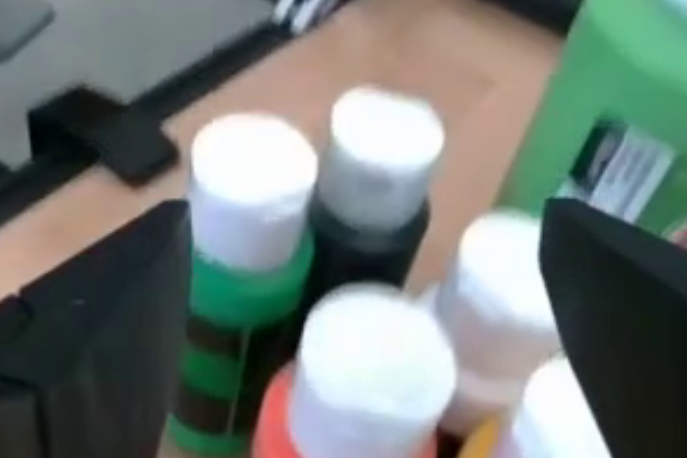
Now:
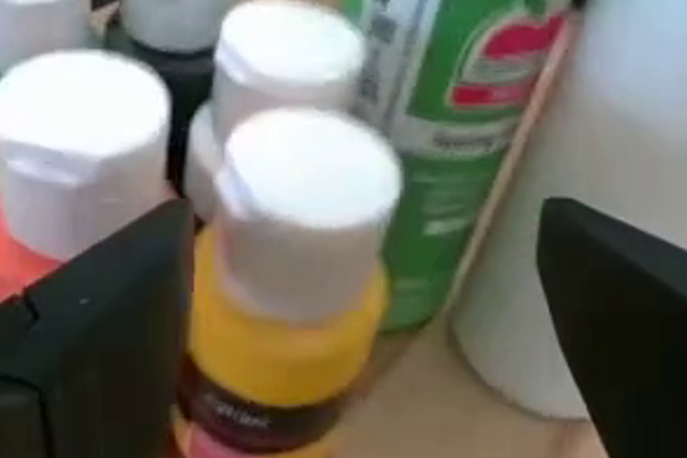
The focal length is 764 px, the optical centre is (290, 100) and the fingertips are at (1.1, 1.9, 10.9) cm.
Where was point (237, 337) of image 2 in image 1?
out of view
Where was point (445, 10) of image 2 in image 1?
[647, 212]
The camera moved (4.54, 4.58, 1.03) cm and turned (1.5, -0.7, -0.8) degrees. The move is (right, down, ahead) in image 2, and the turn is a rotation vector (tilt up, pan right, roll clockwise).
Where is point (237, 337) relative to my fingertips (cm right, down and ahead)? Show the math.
In image 1: out of view, so can't triangulate
Depth by eye: about 11.3 cm
Right of the camera = (x - centre x) * depth / focal length = (237 - 290) * 11.3 / 764 = -0.8 cm
Down from the camera = (y - centre y) * depth / focal length = (337 - 100) * 11.3 / 764 = 3.5 cm
From the fingertips = (right, down, depth) - fingertips = (-0.8, 3.5, 11.3) - (1.1, 1.9, 10.9) = (-1.9, 1.6, 0.4) cm
Would the fingertips close on that exact spot? maybe
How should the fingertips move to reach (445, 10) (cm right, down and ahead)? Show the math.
In image 1: (647, 212)
Lens distortion: small
With the camera's turn undone = (647, 212) rotated by (-1.5, 0.7, 0.8) degrees = (658, 238)
Parallax in y = 238 - 10 = 228 px
Pixels from centre = 238 - 100 = 138 px
Depth = (focal length * move down - pixels from centre * move ahead) / parallax = (764 * 4.58 - 138 * 1.03) / 228 = (3499.12 - 142.14) / 228 = 3356.98 / 228 = 14.7 cm
Right of the camera = (x - centre x) * depth / focal length = (445 - 290) * 14.7 / 764 = 3.0 cm
Down from the camera = (y - centre y) * depth / focal length = (10 - 100) * 14.7 / 764 = -1.7 cm
From the fingertips = (right, down, depth) - fingertips = (3.0, -1.7, 14.7) - (1.1, 1.9, 10.9) = (1.9, -3.6, 3.8) cm
Would the fingertips close on that exact spot? no
